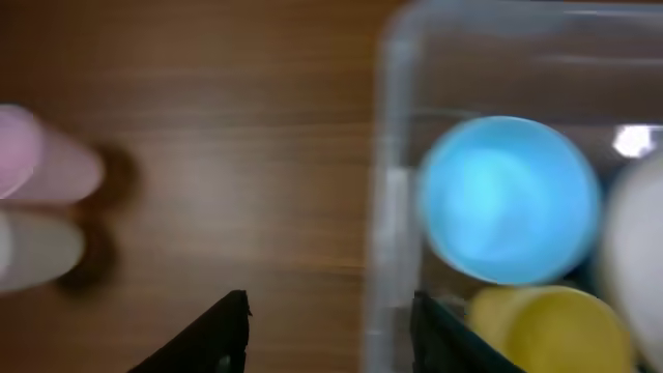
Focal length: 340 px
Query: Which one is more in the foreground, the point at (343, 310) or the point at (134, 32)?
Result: The point at (343, 310).
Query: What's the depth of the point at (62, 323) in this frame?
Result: About 31.8cm.
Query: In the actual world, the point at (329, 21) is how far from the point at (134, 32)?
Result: About 21.2cm.
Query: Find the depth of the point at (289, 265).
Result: About 30.9cm.
